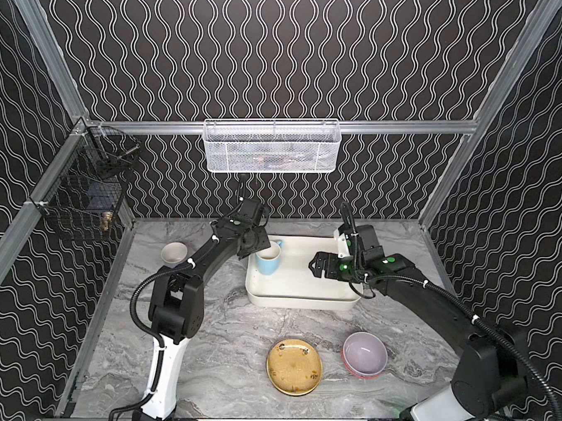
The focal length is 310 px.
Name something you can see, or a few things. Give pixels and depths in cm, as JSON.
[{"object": "red patterned bowl", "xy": [351, 370], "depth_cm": 80.3}, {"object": "lavender bowl", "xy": [364, 353], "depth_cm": 85.7}, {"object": "yellow round plate", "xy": [294, 367], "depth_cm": 84.7}, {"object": "aluminium frame corner post", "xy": [67, 84], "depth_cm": 83.6}]
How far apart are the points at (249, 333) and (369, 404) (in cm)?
37.4
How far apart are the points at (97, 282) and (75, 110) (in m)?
0.53
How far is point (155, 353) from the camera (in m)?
0.61
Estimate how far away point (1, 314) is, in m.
0.65
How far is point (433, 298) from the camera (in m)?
0.53
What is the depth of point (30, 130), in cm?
73.5
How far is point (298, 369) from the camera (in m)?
0.84
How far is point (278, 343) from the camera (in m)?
0.87
